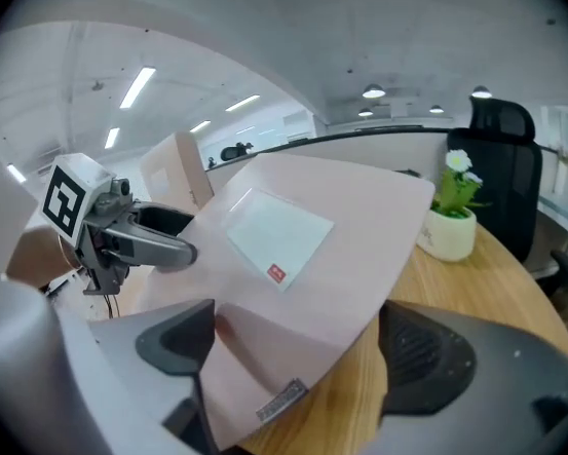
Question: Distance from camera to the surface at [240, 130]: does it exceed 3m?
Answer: yes

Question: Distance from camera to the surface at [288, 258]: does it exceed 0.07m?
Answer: yes

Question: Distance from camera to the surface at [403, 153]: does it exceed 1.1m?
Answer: no

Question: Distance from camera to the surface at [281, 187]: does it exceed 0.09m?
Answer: yes

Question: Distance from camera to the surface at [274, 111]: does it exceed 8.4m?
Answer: no

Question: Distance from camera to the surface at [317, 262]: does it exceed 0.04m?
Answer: yes

